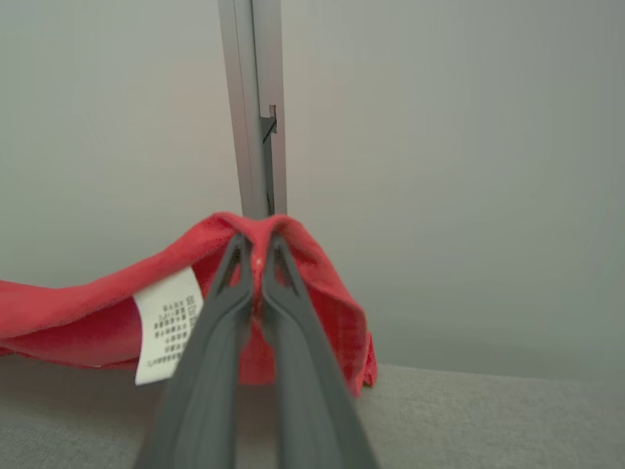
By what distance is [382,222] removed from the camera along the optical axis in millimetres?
466

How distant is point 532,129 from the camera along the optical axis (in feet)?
1.302

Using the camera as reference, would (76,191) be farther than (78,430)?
Yes

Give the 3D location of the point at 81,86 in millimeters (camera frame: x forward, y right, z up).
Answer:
(394, -293, 190)

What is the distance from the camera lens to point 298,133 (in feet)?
1.357

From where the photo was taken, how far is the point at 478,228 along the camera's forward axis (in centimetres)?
46.2

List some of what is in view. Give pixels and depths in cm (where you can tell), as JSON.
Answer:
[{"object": "grey table", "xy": [518, 426], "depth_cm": 25.3}, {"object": "white care label", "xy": [166, 327]}]

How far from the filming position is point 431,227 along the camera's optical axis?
18.33 inches

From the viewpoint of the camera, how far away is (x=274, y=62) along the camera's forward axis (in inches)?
14.73

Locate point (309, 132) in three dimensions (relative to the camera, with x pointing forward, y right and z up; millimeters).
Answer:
(412, -4, 122)

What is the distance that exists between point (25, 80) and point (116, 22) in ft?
0.535

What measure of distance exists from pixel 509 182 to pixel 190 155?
1.275ft

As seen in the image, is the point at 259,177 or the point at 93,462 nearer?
the point at 93,462

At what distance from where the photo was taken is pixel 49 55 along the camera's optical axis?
0.376m

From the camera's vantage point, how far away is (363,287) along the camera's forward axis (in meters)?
0.524

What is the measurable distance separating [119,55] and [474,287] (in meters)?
0.549

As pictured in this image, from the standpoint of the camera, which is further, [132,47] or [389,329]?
[389,329]

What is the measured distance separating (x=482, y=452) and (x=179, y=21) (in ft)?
1.533
